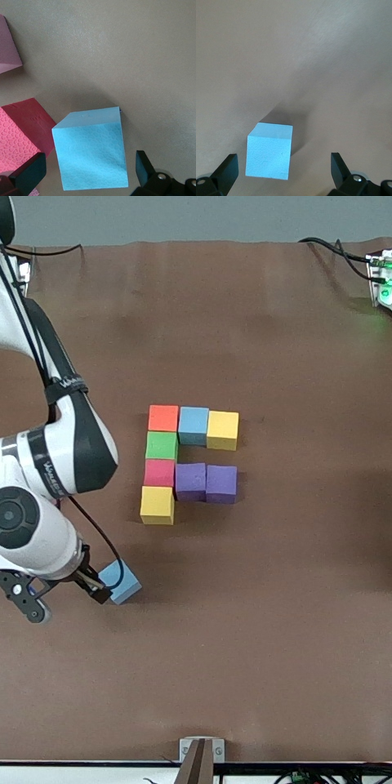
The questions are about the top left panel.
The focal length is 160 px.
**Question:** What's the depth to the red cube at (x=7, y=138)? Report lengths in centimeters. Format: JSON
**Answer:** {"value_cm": 13.9}

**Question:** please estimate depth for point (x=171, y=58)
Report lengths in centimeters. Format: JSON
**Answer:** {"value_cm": 17.3}

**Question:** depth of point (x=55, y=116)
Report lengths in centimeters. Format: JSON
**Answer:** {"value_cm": 19.6}

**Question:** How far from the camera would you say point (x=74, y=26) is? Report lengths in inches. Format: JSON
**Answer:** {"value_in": 7.0}

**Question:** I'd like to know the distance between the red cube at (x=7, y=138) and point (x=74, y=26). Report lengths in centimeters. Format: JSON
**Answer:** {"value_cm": 13.3}

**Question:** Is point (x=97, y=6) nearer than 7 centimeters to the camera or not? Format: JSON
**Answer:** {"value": false}

